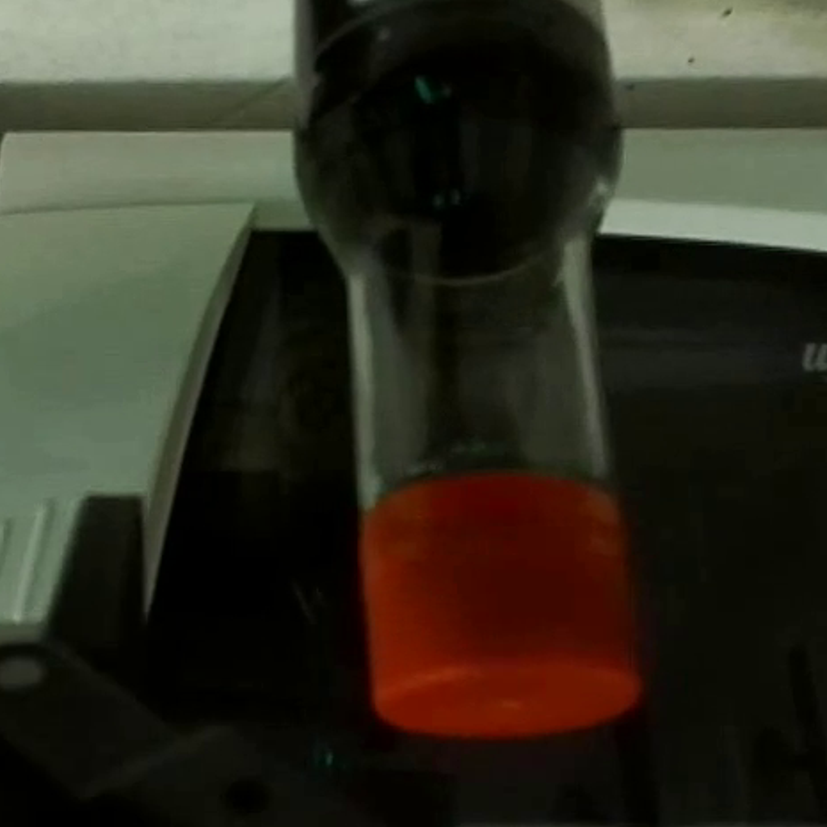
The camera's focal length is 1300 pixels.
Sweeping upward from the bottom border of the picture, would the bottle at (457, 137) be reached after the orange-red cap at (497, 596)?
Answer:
yes
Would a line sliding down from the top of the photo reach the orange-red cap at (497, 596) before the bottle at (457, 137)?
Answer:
no
